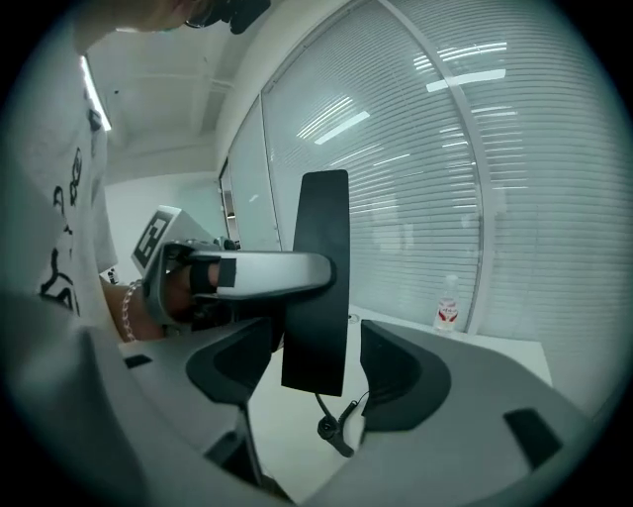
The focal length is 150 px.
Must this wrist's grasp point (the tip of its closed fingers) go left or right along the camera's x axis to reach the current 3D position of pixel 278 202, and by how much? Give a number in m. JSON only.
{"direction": "left", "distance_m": 0.260}

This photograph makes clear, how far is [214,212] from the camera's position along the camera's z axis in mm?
2470

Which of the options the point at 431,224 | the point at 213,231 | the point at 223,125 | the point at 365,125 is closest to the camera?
the point at 431,224

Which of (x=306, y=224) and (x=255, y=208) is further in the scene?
(x=255, y=208)

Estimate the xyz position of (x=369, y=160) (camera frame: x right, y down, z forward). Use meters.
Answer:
(0.198, -0.339, 0.500)

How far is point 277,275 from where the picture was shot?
0.094 meters

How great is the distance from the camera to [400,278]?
52.3 centimetres

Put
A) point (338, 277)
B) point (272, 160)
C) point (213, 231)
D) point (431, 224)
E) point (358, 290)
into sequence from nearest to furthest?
point (338, 277) → point (431, 224) → point (358, 290) → point (272, 160) → point (213, 231)

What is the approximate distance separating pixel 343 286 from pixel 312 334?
0.044 metres

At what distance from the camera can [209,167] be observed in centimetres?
234.4

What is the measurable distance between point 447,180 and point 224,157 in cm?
262.7

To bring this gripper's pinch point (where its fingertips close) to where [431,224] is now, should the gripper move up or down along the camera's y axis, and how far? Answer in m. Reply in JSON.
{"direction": "up", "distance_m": 0.137}

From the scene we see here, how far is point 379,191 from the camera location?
1.666 feet

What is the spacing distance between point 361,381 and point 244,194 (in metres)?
1.698

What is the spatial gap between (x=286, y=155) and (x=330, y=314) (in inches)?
38.31

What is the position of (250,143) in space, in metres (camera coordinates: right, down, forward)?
(-0.605, -0.982, 1.128)

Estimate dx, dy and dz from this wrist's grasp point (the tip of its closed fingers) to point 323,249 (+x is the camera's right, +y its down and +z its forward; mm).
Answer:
(13, -54, 16)

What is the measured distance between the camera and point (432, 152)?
0.343 metres

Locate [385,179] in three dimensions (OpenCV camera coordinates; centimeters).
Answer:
(24.5, -25.4, 48.0)

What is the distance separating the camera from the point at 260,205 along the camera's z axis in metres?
1.187

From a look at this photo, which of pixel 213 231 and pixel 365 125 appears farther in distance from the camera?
pixel 213 231

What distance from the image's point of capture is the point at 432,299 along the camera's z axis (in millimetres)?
442

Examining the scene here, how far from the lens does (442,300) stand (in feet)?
1.008

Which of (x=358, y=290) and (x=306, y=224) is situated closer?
(x=306, y=224)

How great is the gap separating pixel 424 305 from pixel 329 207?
56.6cm

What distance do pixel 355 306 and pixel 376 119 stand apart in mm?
787

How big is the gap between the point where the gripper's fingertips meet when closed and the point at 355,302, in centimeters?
66.1
